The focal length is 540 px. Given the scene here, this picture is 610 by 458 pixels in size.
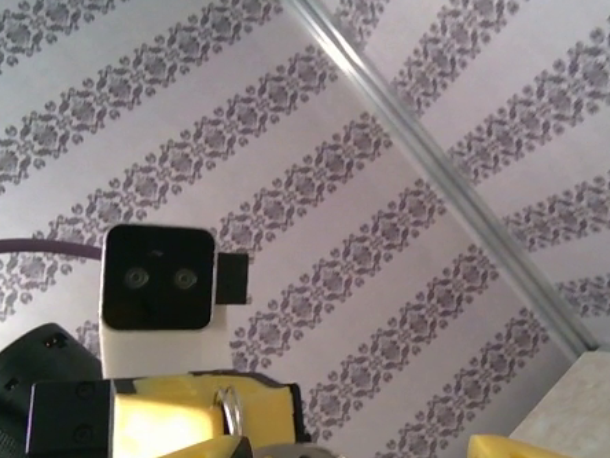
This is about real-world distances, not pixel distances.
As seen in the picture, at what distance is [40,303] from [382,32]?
0.594 m

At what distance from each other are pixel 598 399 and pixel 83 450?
66.9 cm

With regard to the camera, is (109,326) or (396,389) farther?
(396,389)

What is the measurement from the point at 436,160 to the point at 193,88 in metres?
0.382

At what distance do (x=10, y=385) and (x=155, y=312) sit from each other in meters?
0.094

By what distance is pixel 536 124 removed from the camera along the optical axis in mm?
638

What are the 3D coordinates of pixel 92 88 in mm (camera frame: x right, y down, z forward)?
(-297, -196, 799)

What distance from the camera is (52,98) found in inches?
31.02

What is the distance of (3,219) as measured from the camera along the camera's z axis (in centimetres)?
74.9

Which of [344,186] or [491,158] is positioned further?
[344,186]

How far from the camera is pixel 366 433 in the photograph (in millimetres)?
764

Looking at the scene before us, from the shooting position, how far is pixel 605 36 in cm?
49.2

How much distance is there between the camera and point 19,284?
73.7 cm

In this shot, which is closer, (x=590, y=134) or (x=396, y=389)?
(x=590, y=134)

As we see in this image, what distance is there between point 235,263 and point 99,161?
0.610 metres

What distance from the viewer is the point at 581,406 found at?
0.670m

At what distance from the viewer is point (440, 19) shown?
662 mm

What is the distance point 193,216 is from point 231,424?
2.211 ft

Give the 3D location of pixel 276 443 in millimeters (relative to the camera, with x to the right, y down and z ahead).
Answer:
(-7, 55, 137)

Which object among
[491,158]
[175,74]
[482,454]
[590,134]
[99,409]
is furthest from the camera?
[175,74]

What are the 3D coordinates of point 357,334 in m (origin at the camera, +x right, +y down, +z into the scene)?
(0.079, 0.157, 0.790)

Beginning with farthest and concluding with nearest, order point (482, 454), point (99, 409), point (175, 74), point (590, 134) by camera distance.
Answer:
point (175, 74) > point (590, 134) > point (99, 409) > point (482, 454)

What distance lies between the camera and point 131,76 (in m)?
0.811
